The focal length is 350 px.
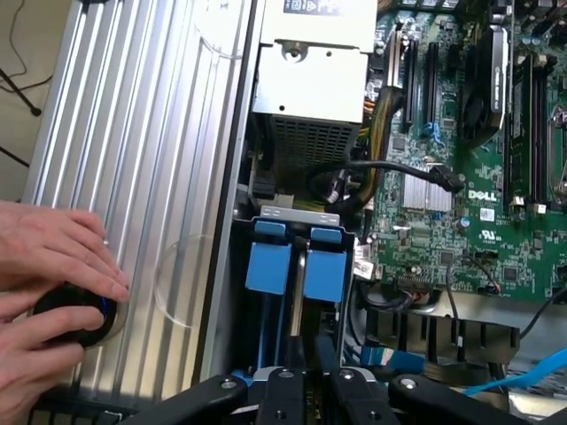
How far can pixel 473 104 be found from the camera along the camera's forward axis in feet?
1.005

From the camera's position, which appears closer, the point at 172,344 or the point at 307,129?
the point at 307,129

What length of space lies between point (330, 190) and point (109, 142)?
25.1 centimetres

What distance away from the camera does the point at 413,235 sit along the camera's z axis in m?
0.329

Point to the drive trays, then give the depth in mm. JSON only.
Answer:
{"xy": [269, 267], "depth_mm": 192}

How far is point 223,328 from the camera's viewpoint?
194 mm

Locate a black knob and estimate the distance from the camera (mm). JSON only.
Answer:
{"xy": [73, 297], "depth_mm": 303}

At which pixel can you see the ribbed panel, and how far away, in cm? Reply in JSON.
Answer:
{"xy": [151, 177], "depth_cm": 37.6}

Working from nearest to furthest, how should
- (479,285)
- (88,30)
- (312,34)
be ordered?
(312,34) < (479,285) < (88,30)

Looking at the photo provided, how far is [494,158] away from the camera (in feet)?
1.115

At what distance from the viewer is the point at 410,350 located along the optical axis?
24.3 centimetres

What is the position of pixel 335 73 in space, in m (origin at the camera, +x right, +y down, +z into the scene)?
(0.030, -0.083, 0.201)

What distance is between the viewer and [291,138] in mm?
228

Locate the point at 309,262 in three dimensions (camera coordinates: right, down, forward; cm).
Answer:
(1.5, 2.5, 19.2)

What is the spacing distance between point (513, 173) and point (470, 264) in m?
0.094

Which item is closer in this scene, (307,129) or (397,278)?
(307,129)

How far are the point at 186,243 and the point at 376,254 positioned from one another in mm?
191

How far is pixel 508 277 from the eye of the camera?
1.053 ft

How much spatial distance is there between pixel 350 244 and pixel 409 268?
150 mm

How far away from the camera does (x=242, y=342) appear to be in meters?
0.223
